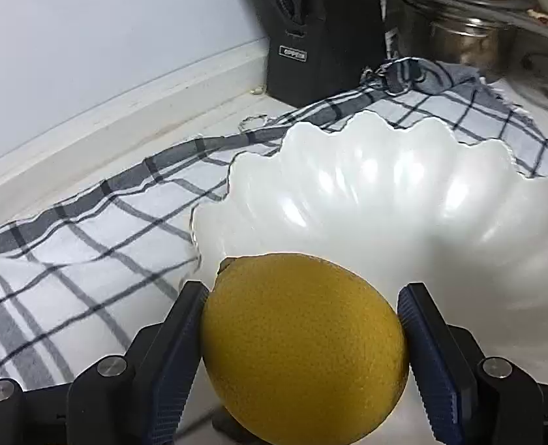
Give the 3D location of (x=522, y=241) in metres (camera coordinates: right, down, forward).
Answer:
(0.199, 0.019, 0.279)

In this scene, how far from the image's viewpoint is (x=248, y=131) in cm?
41.6

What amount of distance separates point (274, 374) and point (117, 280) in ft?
0.849

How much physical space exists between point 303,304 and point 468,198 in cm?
28.1

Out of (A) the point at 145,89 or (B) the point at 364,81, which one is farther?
(B) the point at 364,81

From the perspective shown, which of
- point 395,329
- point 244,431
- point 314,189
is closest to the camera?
point 395,329

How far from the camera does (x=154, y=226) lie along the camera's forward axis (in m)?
0.351

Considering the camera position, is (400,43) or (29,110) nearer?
(29,110)

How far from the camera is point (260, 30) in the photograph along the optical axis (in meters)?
0.494

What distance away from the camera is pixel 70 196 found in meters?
0.380

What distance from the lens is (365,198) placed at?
34.0 centimetres

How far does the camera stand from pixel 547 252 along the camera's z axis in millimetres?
258

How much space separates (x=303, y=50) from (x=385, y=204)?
21.5 cm

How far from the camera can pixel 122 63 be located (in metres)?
0.390

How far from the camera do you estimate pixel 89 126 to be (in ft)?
1.287

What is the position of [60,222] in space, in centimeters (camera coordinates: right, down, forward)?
(-20.6, 0.4, 34.9)

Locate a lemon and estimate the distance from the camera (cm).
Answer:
(306, 351), 8.6 cm

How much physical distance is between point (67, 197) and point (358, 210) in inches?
11.42
